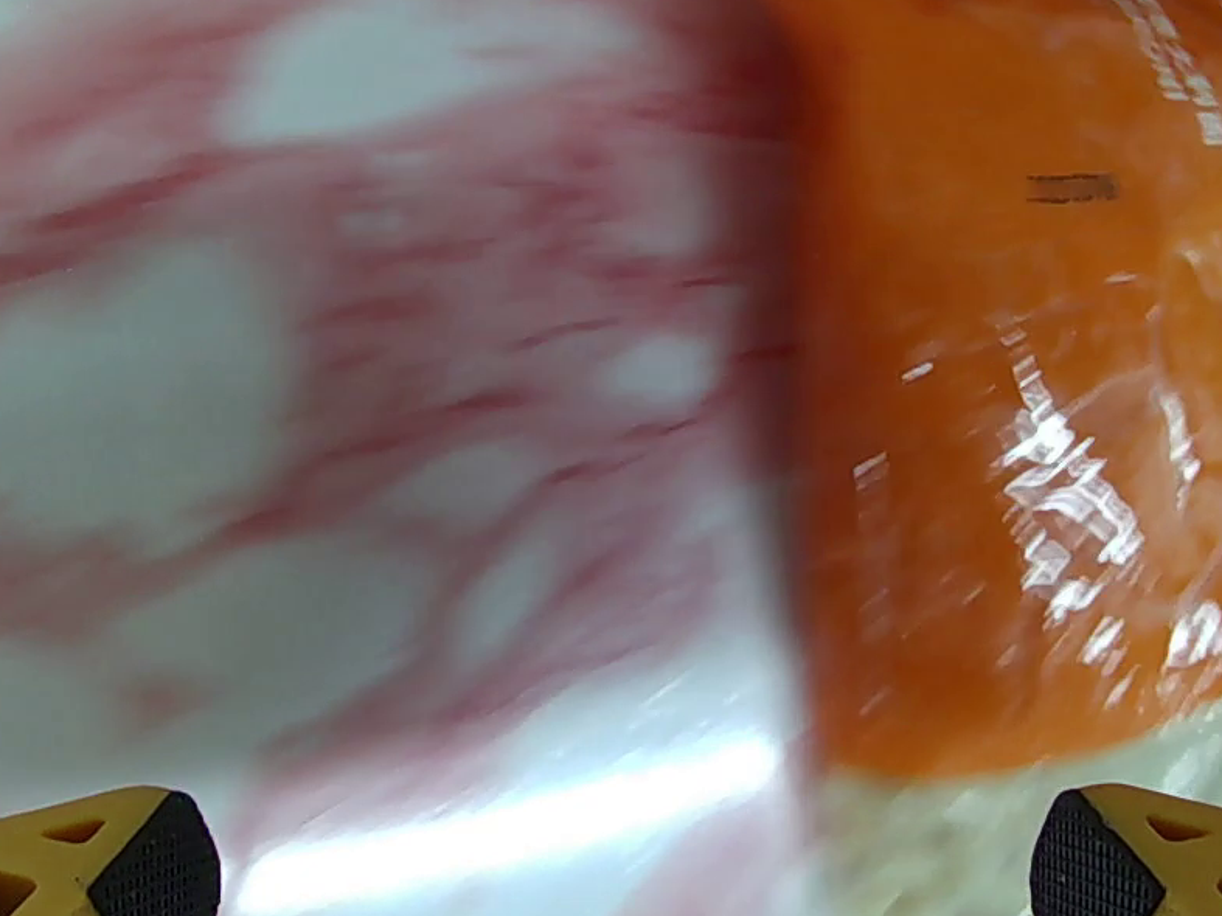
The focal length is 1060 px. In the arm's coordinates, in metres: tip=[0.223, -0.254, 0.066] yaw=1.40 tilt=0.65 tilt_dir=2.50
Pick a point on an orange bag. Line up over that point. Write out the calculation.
Orange bag: at (1100, 207)
Going straight down, the gripper lands at: (429, 687)
Gap right in the picture ~ 0.087 m
Gap up in the picture ~ 0.070 m
Picture right, in the arm's axes = (cos(yaw), sin(yaw)) = (cos(1.40), sin(1.40)) = (0.170, 0.985)
Picture up, in the arm's axes = (-sin(yaw), cos(yaw)) = (-0.985, 0.170)
Move = gap right * picture right + gap up * picture up = 0.087 * (0.170, 0.985) + 0.070 * (-0.985, 0.170) = (-0.054, 0.098) m
New position = tip + move = (0.223, -0.254) + (-0.054, 0.098) = (0.169, -0.156) m
Length of the move = sqrt((-0.054)**2 + 0.098**2) = 0.112 m
Lined up before moving (within 0.02 m)? 0.112 >= 0.02, so no
